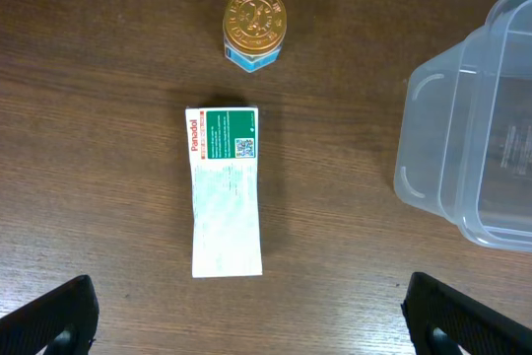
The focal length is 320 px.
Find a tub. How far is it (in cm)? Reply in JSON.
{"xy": [478, 133], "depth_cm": 16.7}
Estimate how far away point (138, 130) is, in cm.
24.8
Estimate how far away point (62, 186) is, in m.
0.247
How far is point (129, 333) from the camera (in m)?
0.258
